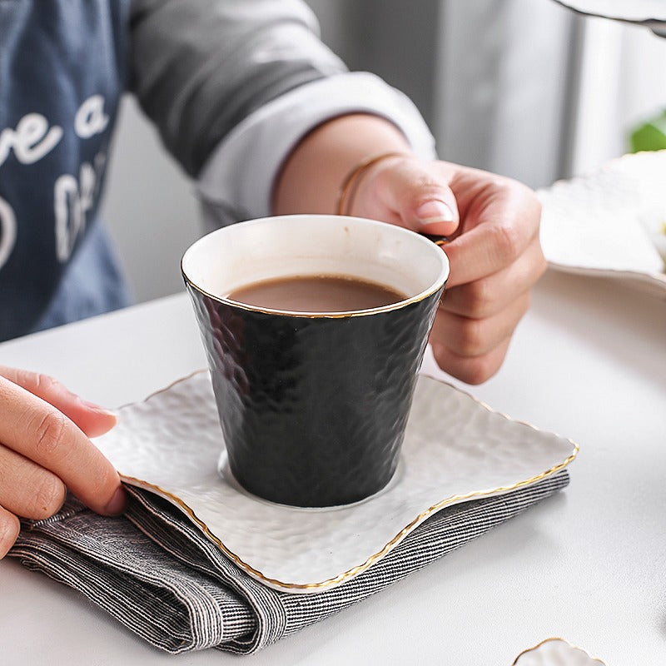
### What is the depth value of the striped cloth napkin at (x=209, y=583)?
(A) 83.8 centimetres
(B) 344.0 centimetres
(C) 41.3 centimetres
(D) 169.8 centimetres
(C)

### The wavy saucer rim at (x=380, y=552): less than 80 centimetres from camera?
(A) Yes
(B) No
(A)

### At what distance from the camera does the black ceramic cup at (x=311, y=360) appear?
(A) 21.4 centimetres
(B) 42.5 centimetres
(C) 5.4 centimetres
(D) 10.8 centimetres
(B)

### Work out how far the point at (x=496, y=484) is from the camera's viewpoint.
(A) 195.7 centimetres
(B) 94.0 centimetres
(C) 45.2 centimetres
(C)

### Distance, the striped cloth napkin at (x=209, y=583) to the wavy saucer rim at (x=380, y=552)?
(A) 9.0 centimetres
(B) 3.0 centimetres
(C) 15.6 centimetres
(D) 5.2 centimetres
(D)

